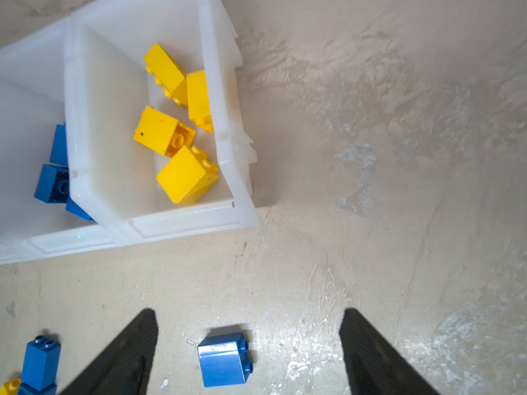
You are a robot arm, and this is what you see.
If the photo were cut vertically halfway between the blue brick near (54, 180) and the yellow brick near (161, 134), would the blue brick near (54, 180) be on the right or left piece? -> Left.
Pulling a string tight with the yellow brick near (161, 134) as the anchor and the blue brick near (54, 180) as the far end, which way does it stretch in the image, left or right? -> Left.
